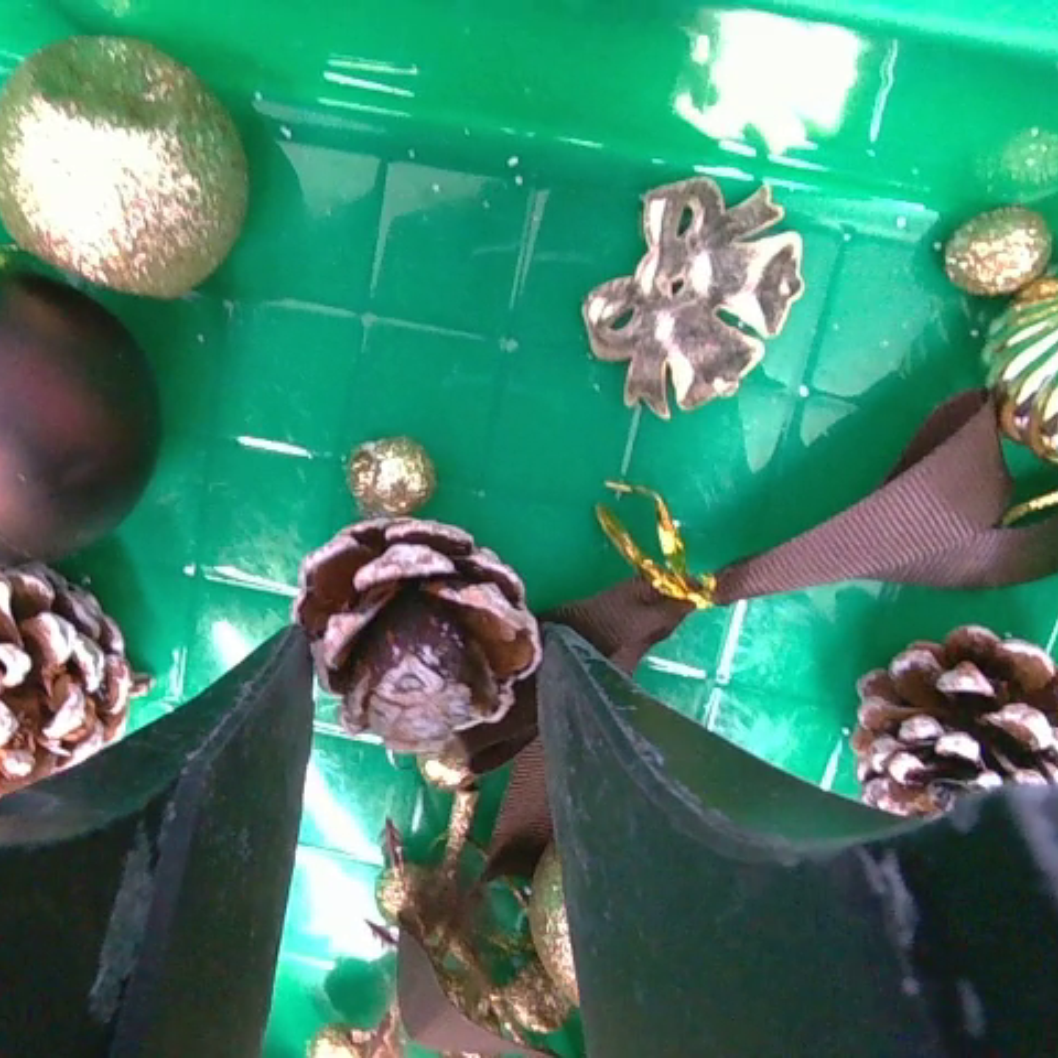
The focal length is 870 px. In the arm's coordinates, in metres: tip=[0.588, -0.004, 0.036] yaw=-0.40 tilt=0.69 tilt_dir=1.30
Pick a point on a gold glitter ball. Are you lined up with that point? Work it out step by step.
Gold glitter ball: at (115, 159)
Spot straight below the gripper: (419, 650)
Error right in the picture ≈ -0.038 m
Error up in the picture ≈ 0.075 m
Picture right, in the arm's axes = (cos(yaw), sin(yaw)) = (cos(-0.40), sin(-0.40)) = (0.921, -0.389)
Picture up, in the arm's axes = (-sin(yaw), cos(yaw)) = (0.389, 0.921)
Move = error right * picture right + error up * picture up = -0.038 * (0.921, -0.389) + 0.075 * (0.389, 0.921) = (-0.006, 0.084) m
Goal = tip + move = (0.588, -0.004) + (-0.006, 0.084) = (0.582, 0.080) m
Length of the move = sqrt((-0.006)^2 + 0.084^2) = 0.084 m
Lined up (within 0.02 m)? 0.084 >= 0.02, so no
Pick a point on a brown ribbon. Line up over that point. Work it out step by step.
Brown ribbon: at (929, 530)
Spot straight below the gripper: (419, 650)
Error right in the picture ≈ 0.082 m
Error up in the picture ≈ 0.022 m
Picture right, in the arm's axes = (cos(yaw), sin(yaw)) = (cos(-0.40), sin(-0.40)) = (0.921, -0.389)
Picture up, in the arm's axes = (-sin(yaw), cos(yaw)) = (0.389, 0.921)
Move = error right * picture right + error up * picture up = 0.082 * (0.921, -0.389) + 0.022 * (0.389, 0.921) = (0.084, -0.012) m
Goal = tip + move = (0.588, -0.004) + (0.084, -0.012) = (0.672, -0.016) m
Length of the move = sqrt(0.084^2 + (-0.012)^2) = 0.085 m
Lined up before the move (within 0.02 m)? 0.085 >= 0.02, so no
